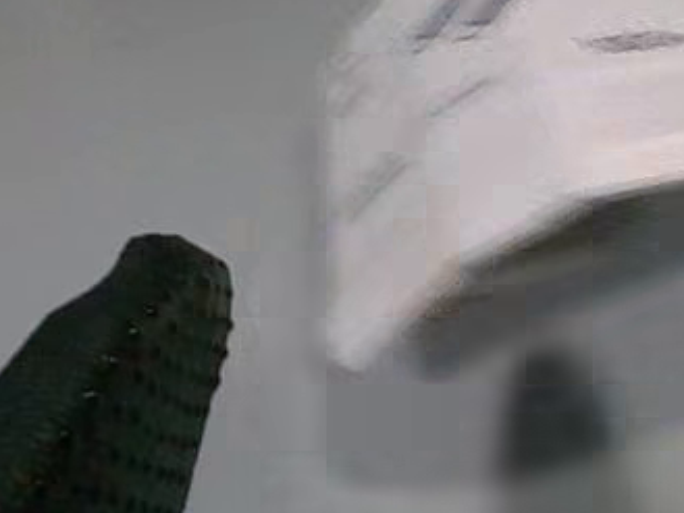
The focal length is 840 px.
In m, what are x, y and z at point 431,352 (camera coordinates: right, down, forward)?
(0.019, 0.020, 0.181)

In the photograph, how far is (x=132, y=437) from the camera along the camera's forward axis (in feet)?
0.25

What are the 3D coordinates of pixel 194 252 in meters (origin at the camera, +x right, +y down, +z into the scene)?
(-0.016, -0.001, 0.094)

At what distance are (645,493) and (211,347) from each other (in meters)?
0.08

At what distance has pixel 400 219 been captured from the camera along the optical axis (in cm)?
16.0

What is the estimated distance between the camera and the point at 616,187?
0.429ft

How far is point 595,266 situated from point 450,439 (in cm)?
5.1

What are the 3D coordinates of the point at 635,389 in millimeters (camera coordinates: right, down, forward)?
(55, 25, 154)

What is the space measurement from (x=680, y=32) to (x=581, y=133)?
0.04 m

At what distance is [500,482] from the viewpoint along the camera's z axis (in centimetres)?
15.2

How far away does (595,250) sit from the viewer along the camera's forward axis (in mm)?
184

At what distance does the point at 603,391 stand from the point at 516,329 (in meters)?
0.03

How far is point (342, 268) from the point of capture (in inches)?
6.79

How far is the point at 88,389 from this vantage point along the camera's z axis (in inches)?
2.79

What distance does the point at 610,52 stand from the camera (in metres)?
0.16

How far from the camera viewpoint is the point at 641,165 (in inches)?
5.28

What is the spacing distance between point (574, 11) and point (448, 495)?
99 millimetres

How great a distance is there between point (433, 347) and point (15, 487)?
12.6 cm

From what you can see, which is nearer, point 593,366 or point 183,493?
point 183,493

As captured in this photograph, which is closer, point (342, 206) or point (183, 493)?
point (183, 493)
